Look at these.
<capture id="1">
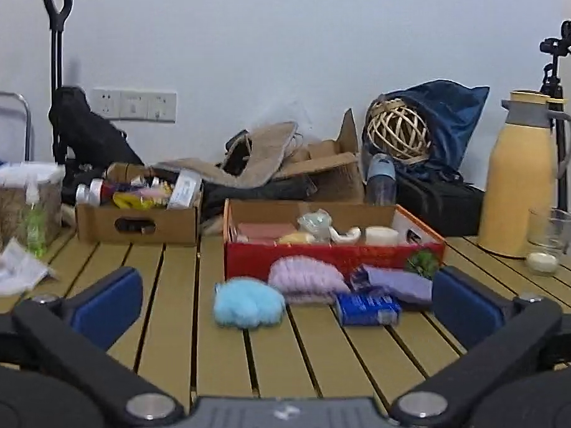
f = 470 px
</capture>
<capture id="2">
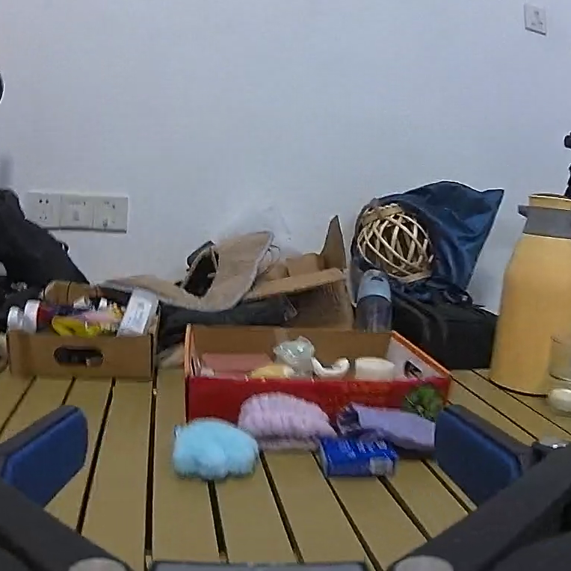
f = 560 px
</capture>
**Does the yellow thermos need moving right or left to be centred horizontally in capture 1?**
Left

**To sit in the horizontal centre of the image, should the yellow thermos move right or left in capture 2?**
Left

